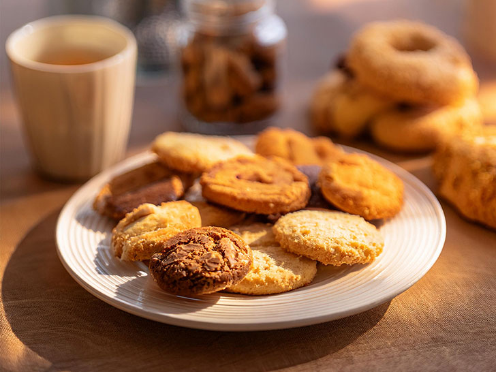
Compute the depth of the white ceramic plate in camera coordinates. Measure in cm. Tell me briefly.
Looks like 47.5 cm.
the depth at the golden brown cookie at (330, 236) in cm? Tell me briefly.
About 50.4 cm.
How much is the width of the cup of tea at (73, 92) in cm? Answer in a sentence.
It's about 8.0 cm across.
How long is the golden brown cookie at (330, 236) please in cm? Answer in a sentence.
I'd guess 6.2 cm.
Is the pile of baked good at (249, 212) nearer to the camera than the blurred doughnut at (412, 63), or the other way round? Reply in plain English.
The pile of baked good, by the look of it.
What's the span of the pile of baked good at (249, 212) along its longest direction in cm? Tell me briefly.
Probably 17.7 cm.
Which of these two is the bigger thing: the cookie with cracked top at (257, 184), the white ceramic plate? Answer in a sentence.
That would be the white ceramic plate.
